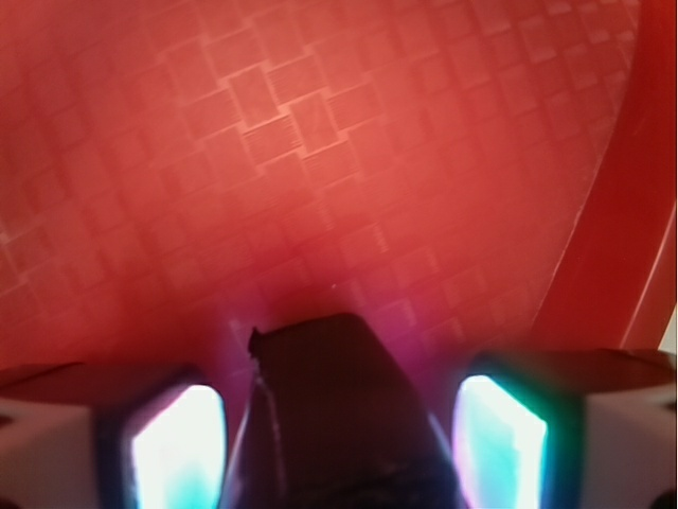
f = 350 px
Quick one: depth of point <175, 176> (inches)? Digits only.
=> 2.8
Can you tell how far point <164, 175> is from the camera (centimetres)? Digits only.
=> 7.1
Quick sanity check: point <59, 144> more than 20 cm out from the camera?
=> nope
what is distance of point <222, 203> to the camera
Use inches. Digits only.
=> 2.9
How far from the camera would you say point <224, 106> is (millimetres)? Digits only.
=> 70
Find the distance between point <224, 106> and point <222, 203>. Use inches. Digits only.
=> 0.8
